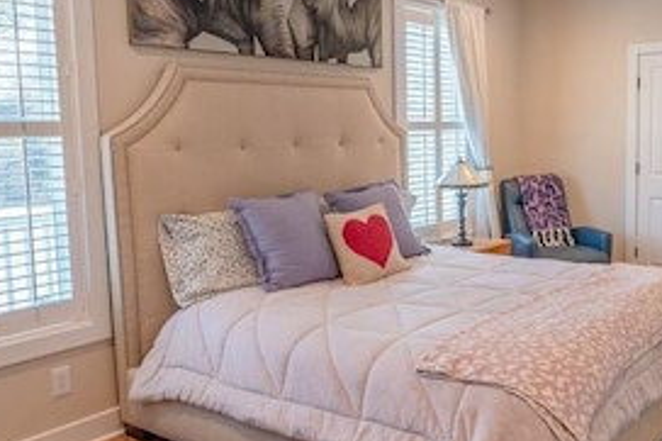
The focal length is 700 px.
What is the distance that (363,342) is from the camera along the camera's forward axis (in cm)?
244

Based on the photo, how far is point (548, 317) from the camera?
2.48 m

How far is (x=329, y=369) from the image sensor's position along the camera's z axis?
8.05 feet

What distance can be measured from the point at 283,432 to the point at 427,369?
2.18 feet

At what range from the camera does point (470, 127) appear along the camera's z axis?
16.9ft

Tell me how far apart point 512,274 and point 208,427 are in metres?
1.48

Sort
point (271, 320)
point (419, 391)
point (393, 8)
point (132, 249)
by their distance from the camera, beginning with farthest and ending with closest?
point (393, 8)
point (132, 249)
point (271, 320)
point (419, 391)

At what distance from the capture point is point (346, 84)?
419 centimetres

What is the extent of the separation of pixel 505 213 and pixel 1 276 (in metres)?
3.51

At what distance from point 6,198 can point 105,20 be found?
2.84 ft

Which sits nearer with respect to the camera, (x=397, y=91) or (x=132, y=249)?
(x=132, y=249)

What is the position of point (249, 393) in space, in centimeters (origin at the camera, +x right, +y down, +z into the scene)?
(-28, 64, 275)

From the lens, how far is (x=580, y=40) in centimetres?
542

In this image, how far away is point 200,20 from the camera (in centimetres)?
358

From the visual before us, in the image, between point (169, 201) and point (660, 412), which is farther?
point (169, 201)

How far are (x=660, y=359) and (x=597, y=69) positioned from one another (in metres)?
3.42

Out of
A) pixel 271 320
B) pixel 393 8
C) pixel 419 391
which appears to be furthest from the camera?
pixel 393 8

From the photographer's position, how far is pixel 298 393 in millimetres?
2546

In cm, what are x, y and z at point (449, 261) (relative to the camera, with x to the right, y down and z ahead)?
(64, 22, 368)

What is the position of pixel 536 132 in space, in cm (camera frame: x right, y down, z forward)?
(181, -77, 585)

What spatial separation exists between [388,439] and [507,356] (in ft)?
1.50

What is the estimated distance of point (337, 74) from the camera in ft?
13.9

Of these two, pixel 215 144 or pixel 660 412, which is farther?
pixel 215 144
